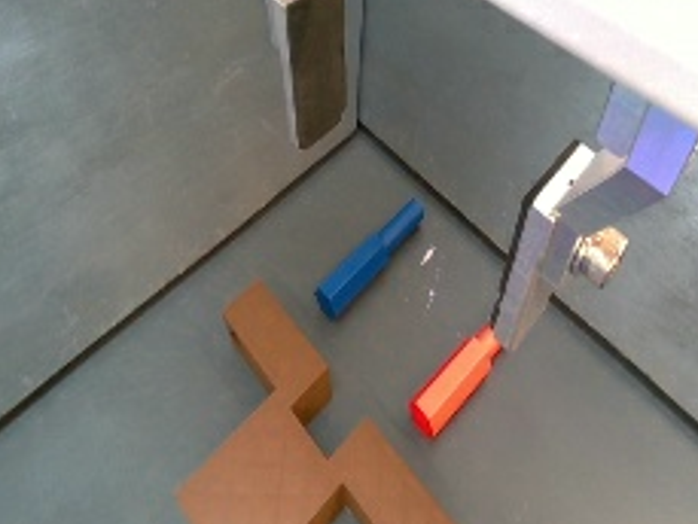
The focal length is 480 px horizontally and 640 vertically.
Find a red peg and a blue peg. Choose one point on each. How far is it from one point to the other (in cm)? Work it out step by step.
Red peg: at (455, 388), depth ≈ 29.7 cm
Blue peg: at (367, 257), depth ≈ 34.3 cm
Gap in the image plane ≈ 8.5 cm
Depth gap = 34.3 - 29.7 = 4.6 cm
Straight-line distance = √(gap in the image plane² + depth gap²) = √(8.5² + 4.6²) = 9.7 cm
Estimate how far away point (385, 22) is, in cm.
41.7
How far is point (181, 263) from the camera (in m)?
0.354
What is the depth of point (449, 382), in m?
0.298
